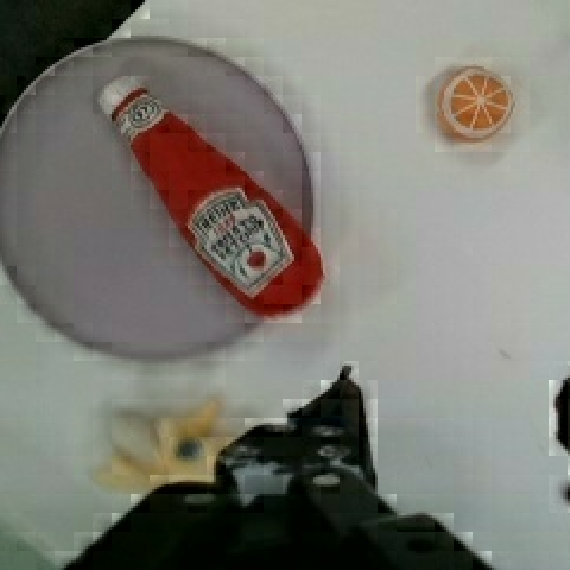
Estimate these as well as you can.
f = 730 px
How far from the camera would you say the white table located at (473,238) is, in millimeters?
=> About 553 mm.
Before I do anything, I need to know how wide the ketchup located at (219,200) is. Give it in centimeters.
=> About 5.7 cm, judging by the image.
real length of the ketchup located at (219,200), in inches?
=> It comes to about 8.1 in.
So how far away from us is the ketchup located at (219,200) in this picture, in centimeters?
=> The ketchup located at (219,200) sits about 49.3 cm away.
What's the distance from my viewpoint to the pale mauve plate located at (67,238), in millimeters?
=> 533 mm, roughly.
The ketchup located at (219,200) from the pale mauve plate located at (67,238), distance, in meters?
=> roughly 0.124 m
